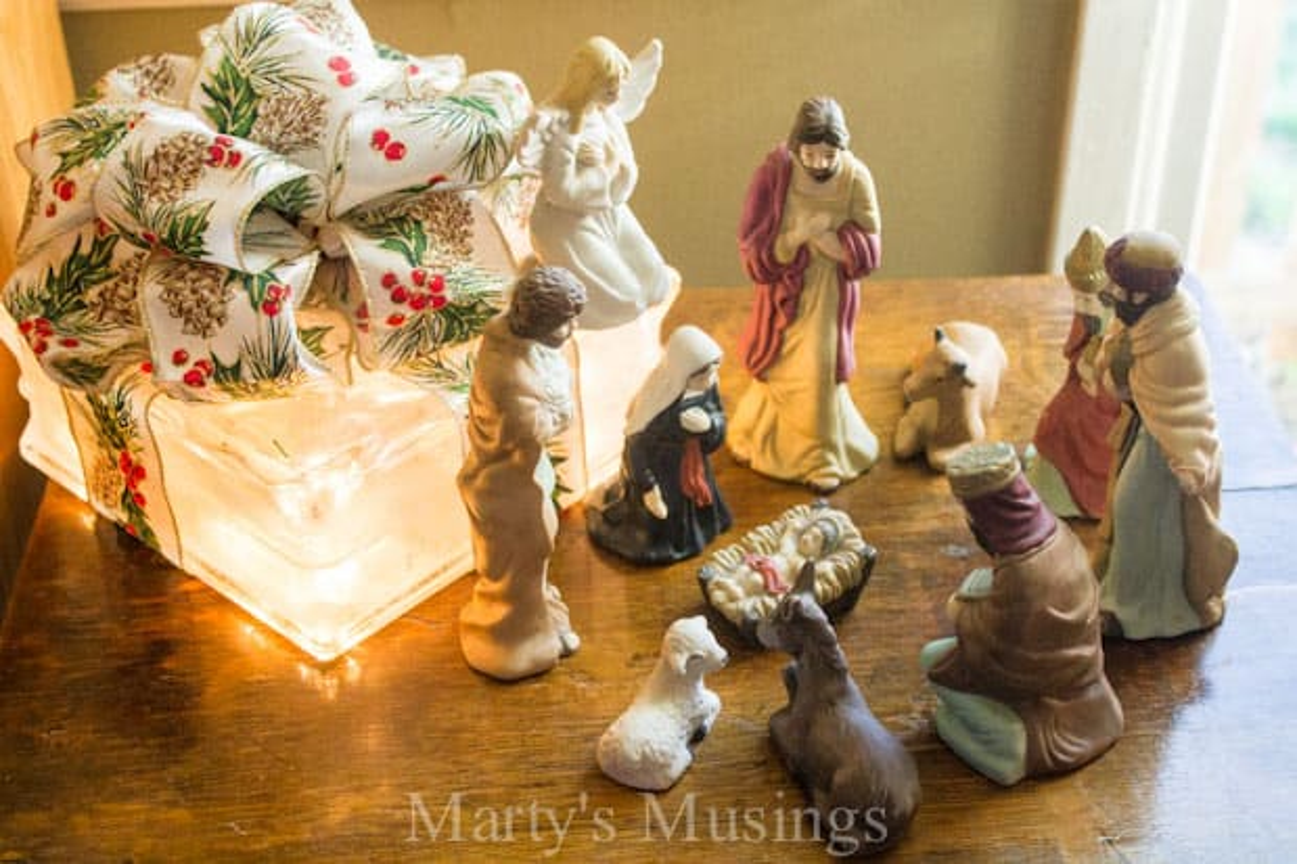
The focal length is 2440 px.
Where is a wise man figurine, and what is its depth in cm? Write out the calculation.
Pixel: (1162, 455)
Edges: (1149, 233), (1170, 634)
Apparent size = √((1170 − 1149)² + (634 − 233)²) = 402 px
Actual size ≈ 15.9 cm
Depth = focal length × actual size / apparent size = 2440 × 15.9 / 402 = 96.5 cm
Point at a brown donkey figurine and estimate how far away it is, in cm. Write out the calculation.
Pixel: (835, 735)
Edges: (785, 597), (879, 850)
Apparent size = √((879 − 785)² + (850 − 597)²) = 270 px
Actual size ≈ 10.0 cm
Depth = focal length × actual size / apparent size = 2440 × 10.0 / 270 = 90.4 cm
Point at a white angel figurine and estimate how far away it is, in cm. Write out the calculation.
Pixel: (597, 183)
Edges: (586, 40), (605, 327)
Apparent size = √((605 − 586)² + (327 − 40)²) = 288 px
Actual size ≈ 11.7 cm
Depth = focal length × actual size / apparent size = 2440 × 11.7 / 288 = 99.1 cm
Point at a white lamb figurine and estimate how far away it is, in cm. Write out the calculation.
Pixel: (666, 712)
Edges: (628, 785), (706, 620)
Apparent size = √((706 − 628)² + (785 − 620)²) = 183 px
Actual size ≈ 6.9 cm
Depth = focal length × actual size / apparent size = 2440 × 6.9 / 183 = 92.0 cm
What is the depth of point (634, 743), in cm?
91.3
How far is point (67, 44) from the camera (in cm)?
126.3
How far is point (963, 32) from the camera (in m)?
1.313
